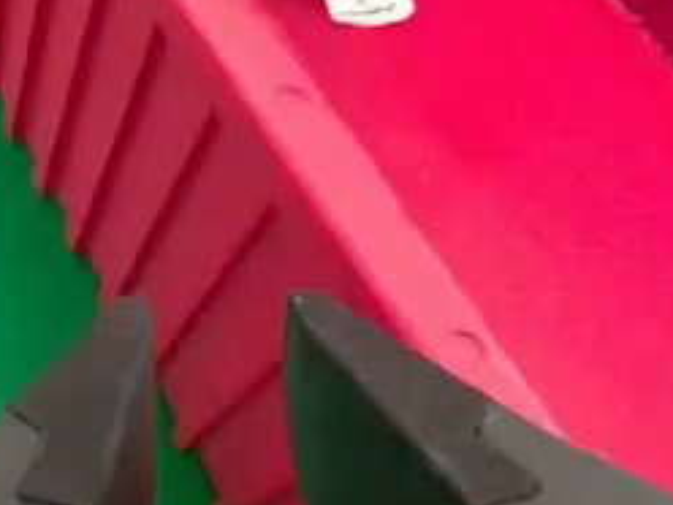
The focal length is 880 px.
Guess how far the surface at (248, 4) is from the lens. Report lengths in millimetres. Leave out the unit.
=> 207
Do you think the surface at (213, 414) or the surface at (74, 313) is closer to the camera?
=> surface at (213, 414)
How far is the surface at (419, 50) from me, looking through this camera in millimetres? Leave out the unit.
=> 509
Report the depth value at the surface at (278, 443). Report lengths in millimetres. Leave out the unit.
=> 288
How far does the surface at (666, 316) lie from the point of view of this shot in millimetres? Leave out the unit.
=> 487
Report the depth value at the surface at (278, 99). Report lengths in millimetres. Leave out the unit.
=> 197
